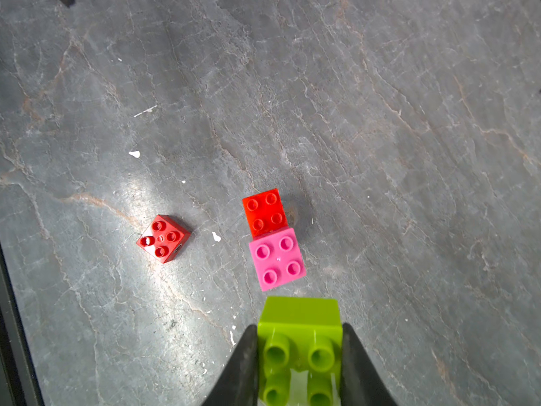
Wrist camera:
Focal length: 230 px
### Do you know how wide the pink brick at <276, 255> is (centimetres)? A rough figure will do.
3

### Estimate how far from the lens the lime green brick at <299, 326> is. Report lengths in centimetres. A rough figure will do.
8

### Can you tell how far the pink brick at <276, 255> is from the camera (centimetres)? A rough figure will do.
15

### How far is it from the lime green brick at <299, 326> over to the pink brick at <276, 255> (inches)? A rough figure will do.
3

